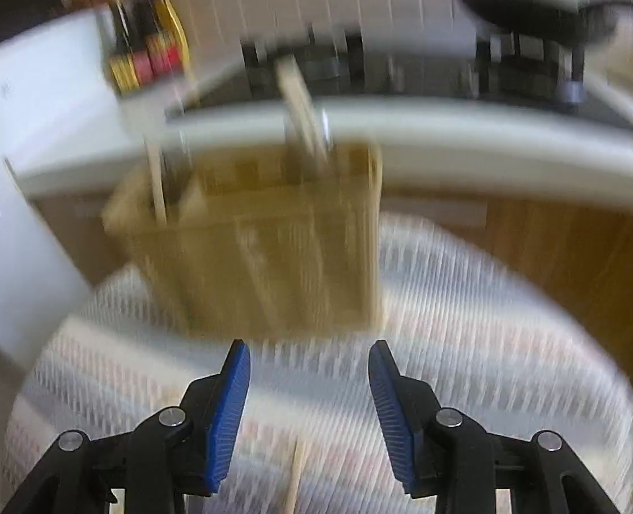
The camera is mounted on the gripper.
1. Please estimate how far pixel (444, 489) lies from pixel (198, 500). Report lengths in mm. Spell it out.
Two hundred twenty millimetres
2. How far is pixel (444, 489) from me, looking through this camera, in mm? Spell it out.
Fifty-seven millimetres
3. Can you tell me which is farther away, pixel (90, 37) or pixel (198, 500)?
Pixel (90, 37)
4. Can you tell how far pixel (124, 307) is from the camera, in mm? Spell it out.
Three hundred forty-nine millimetres
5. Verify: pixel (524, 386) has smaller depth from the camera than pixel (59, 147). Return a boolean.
True
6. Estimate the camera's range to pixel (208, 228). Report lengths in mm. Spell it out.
Two hundred three millimetres
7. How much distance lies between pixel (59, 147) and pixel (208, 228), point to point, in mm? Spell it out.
Five hundred fifty-eight millimetres
